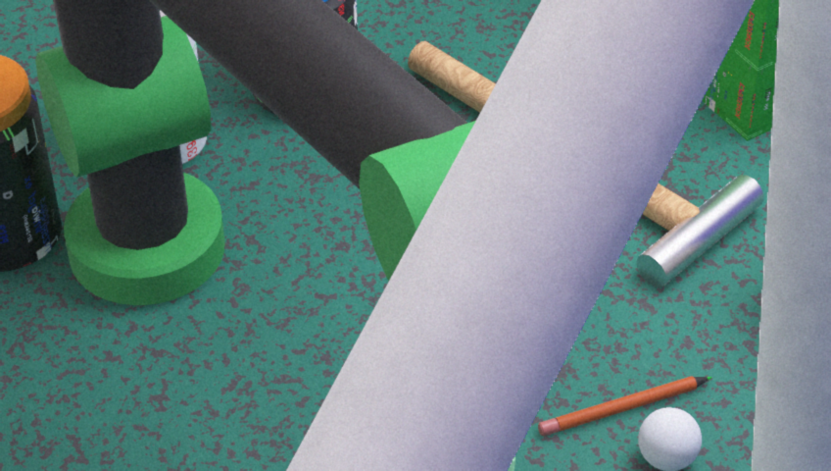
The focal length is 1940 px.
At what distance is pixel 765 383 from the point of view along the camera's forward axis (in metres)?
0.861

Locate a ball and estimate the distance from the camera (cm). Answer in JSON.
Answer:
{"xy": [669, 439], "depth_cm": 120.8}

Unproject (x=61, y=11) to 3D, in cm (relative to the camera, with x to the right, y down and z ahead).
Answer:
(-22.0, -13.9, 120.6)

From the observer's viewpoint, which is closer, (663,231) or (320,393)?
(320,393)

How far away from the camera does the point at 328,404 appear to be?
494 millimetres

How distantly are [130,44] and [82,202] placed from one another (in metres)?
0.186

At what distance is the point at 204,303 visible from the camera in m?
1.342

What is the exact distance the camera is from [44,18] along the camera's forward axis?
5.136ft

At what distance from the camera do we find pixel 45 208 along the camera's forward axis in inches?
53.04

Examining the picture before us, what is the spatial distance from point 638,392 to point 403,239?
347 millimetres

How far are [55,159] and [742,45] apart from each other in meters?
0.513

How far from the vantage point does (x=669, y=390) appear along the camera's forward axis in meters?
1.271

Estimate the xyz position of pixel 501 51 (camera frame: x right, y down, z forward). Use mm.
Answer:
(68, -145, 1529)

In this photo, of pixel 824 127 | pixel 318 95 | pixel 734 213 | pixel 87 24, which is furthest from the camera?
pixel 734 213

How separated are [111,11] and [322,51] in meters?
0.222

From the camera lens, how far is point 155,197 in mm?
1302

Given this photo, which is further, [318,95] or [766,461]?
[318,95]

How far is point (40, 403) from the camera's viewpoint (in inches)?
50.40
